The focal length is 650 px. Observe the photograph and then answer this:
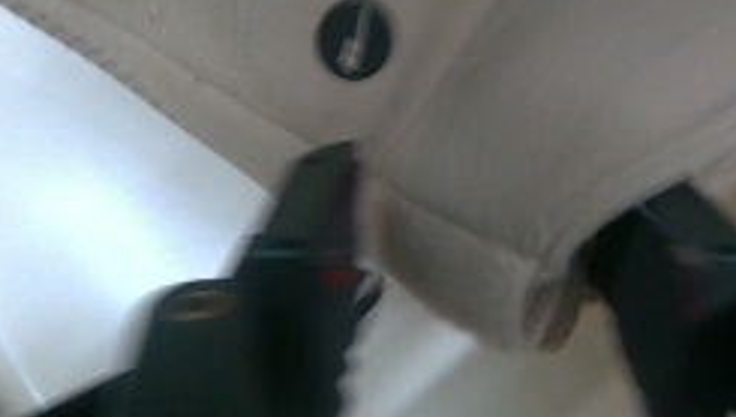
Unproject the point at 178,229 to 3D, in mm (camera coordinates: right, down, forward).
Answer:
(-54, 6, 192)

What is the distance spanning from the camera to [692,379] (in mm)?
73

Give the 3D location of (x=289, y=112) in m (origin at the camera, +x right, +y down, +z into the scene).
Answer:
(-0.014, -0.017, 0.118)

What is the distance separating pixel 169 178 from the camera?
0.647 feet

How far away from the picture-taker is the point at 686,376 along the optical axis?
7.3cm

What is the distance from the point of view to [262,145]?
4.86 inches

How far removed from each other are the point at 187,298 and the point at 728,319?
2.35 inches

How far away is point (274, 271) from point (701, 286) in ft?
0.158

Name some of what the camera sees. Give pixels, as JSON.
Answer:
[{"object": "dark round snap", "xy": [355, 37]}]

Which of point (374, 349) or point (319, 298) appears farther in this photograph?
point (374, 349)

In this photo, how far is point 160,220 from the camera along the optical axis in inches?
7.61

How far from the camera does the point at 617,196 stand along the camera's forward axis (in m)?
0.088

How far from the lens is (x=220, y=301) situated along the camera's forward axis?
71 mm

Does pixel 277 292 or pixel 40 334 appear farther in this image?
pixel 40 334

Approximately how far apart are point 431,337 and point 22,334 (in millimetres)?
110

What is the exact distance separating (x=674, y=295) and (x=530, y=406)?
0.337 ft

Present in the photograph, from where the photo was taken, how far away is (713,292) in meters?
0.070
